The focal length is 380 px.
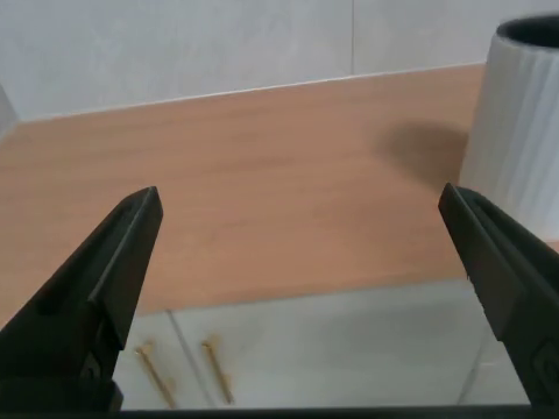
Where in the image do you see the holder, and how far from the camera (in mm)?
(550, 122), 346 mm

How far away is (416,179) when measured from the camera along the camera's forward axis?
51.7 cm

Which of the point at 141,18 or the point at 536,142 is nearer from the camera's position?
the point at 536,142

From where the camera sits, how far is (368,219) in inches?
18.15

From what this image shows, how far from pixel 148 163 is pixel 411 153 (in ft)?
1.375

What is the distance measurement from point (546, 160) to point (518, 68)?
91 mm

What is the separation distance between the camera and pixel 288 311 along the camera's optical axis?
1.338ft

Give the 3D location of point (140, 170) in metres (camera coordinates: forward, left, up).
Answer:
(0.611, 0.226, 0.062)

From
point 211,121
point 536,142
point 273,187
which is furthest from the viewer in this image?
point 211,121

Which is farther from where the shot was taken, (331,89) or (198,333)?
(331,89)

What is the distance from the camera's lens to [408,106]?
2.317ft

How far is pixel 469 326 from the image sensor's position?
0.473 m

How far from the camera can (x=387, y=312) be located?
0.432 metres

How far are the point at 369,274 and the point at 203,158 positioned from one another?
0.347m

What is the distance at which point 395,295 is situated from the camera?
0.409m

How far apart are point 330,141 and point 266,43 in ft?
1.009

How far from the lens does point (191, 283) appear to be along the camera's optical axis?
405mm

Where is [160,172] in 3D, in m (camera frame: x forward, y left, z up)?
(0.598, 0.190, 0.057)
